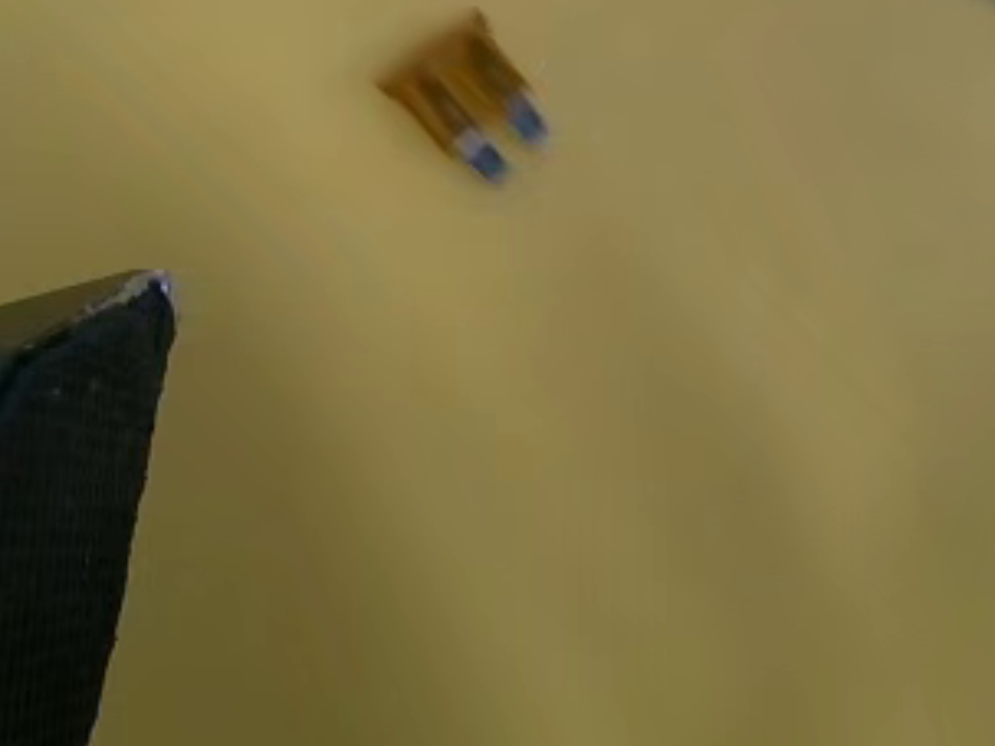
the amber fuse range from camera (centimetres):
16.6
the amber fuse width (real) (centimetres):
1.8
